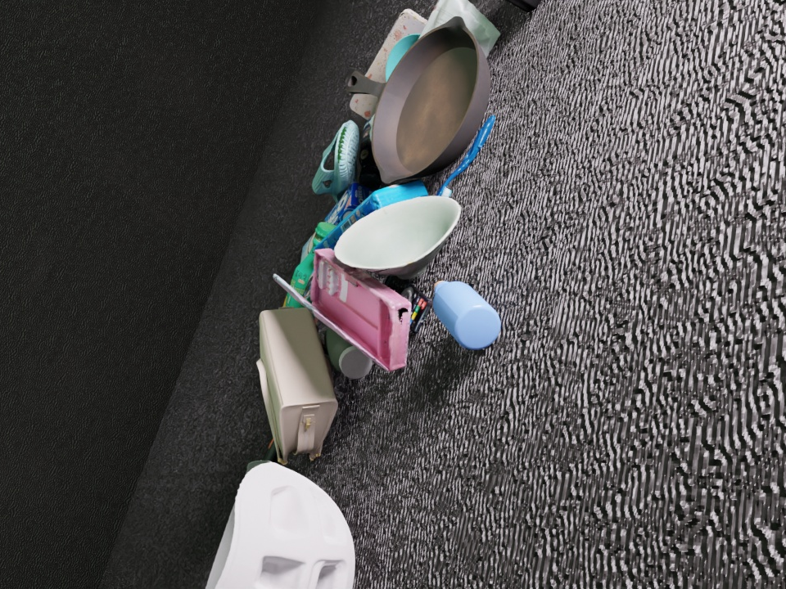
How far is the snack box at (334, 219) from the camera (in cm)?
136.9
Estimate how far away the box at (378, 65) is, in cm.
136.9
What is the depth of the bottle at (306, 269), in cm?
132.4
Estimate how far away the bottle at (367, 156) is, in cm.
135.0
